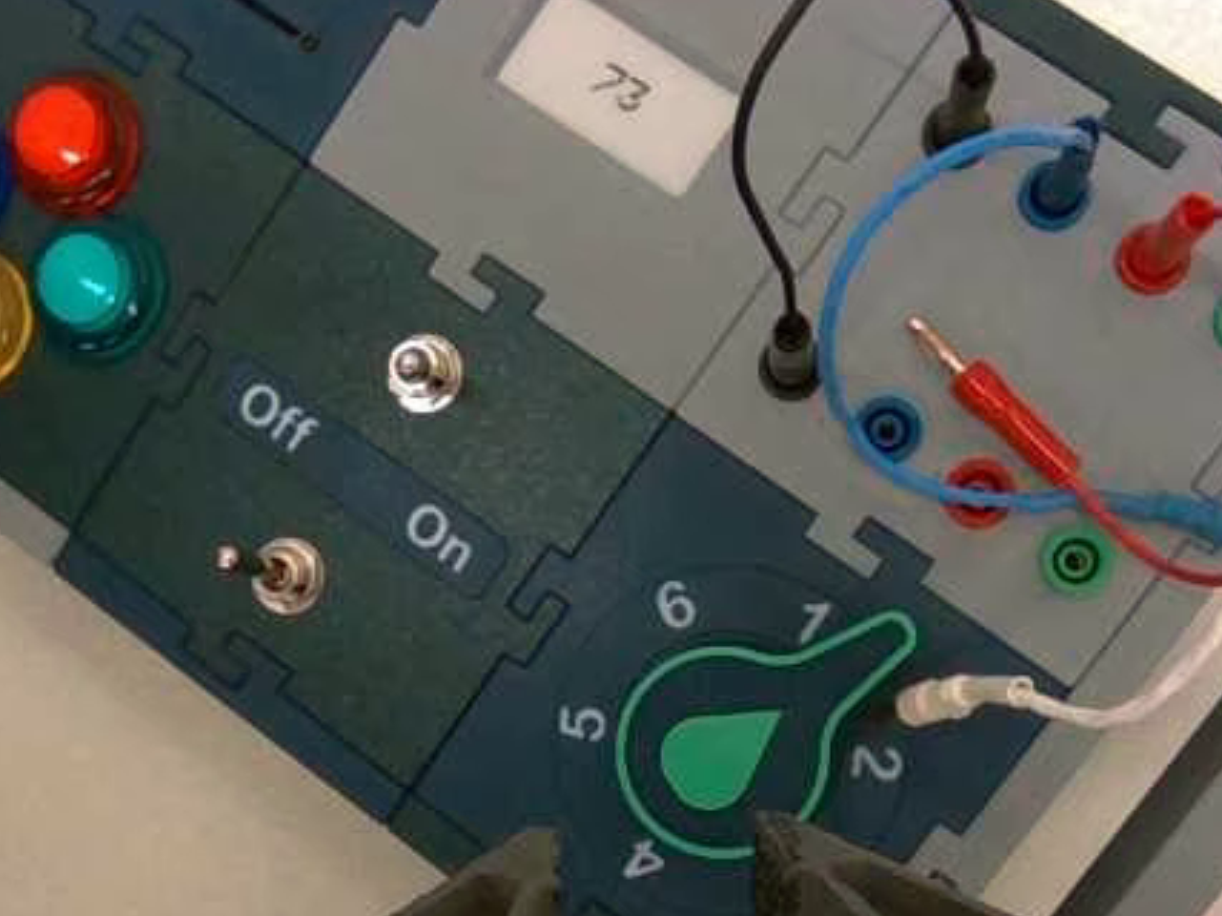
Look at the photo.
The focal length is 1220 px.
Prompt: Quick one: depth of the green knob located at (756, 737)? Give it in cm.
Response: Maybe 24 cm.

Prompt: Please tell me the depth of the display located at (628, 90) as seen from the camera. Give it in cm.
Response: About 26 cm from the camera.

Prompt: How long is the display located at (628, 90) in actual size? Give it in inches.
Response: About 2 in, I think.

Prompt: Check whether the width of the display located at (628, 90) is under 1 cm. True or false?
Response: False

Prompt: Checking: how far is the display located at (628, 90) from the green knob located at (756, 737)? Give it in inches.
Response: ~6 in

